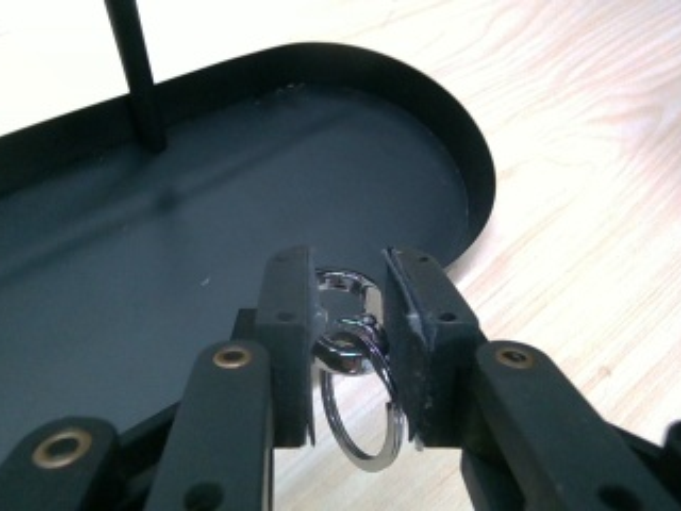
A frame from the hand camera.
**Question:** How much farther from the viewer is the point at 513,290 than the point at 675,439? Reply in plain English.
**Answer:** The point at 513,290 is farther by 18.2 centimeters.

**Question:** Would you say the point at 545,245 sits under 11 centimeters away from the camera? Write 1 for yes and 0 for no.
**Answer:** 0

**Question:** Work out how far the point at 47,139 is from the camera's viewpoint. Reply in plain English.
**Answer:** 20.8 centimeters from the camera.

**Question:** In this picture, how far from the camera is the point at 624,50? Reply in plain English.
**Answer:** It's 36.9 centimeters away.

**Question:** Is the point at 635,237 more than 10 centimeters from where the picture was taken? Write 1 for yes and 0 for no.
**Answer:** 1

**Question:** Estimate the camera's range to the point at 156,128. Reply in plain English.
**Answer:** About 22.9 centimeters.

**Question:** How far apart are the point at 675,439 and the point at 156,128 in real space, point to point? Reply in plain English.
**Answer:** That's roughly 23.4 centimeters.

